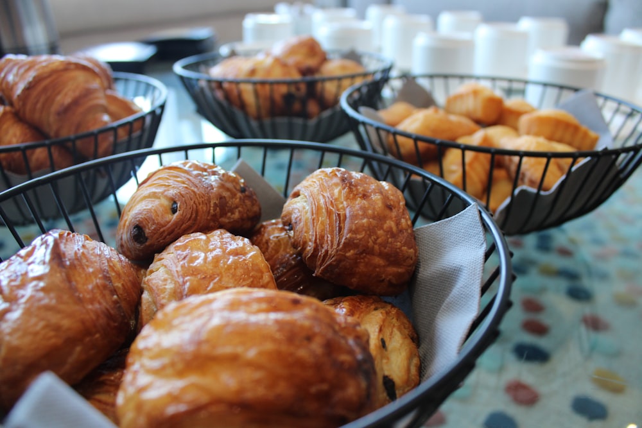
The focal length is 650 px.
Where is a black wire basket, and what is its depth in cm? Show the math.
Pixel: (262, 97)
Edge pixels: (192, 99), (375, 95)
Apparent size = sqrt((375 - 192)^2 + (99 - 95)^2) = 183 px
Real size ≈ 18.6 cm
Depth = focal length * real size / apparent size = 650 * 18.6 / 183 = 66.1 cm
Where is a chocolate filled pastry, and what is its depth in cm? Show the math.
Pixel: (184, 206)
Edge pixels: (117, 227), (250, 187)
Apparent size = sqrt((250 - 117)^2 + (227 - 187)^2) = 139 px
Real size ≈ 8.5 cm
Depth = focal length * real size / apparent size = 650 * 8.5 / 139 = 39.7 cm
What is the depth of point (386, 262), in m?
0.381
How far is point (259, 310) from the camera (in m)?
0.303
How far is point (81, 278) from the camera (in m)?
0.337
